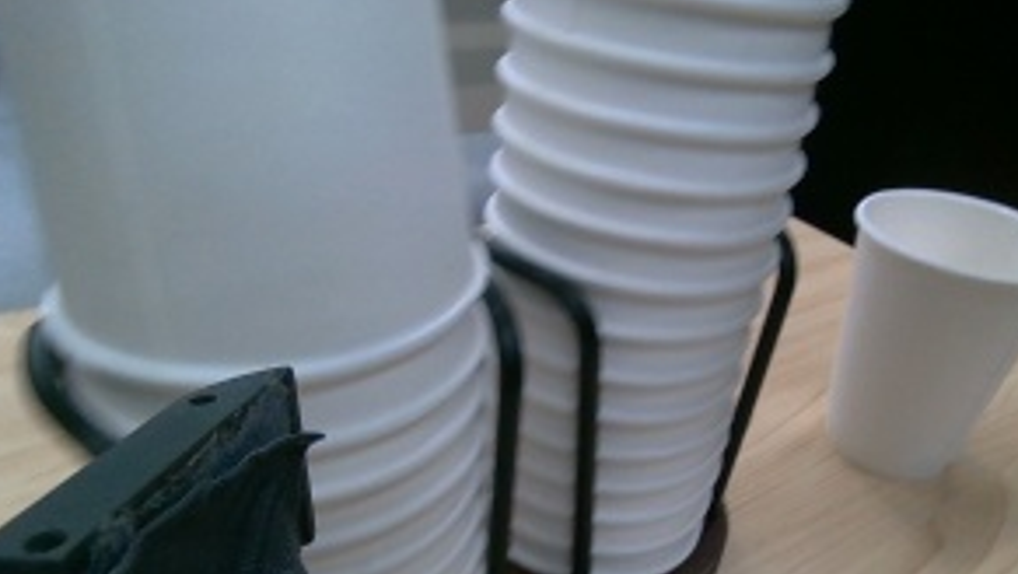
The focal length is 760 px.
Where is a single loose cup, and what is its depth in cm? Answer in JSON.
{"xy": [942, 330], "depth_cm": 29.1}
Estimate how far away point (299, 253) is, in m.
0.13
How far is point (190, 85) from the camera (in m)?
0.11
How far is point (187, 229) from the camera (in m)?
0.12
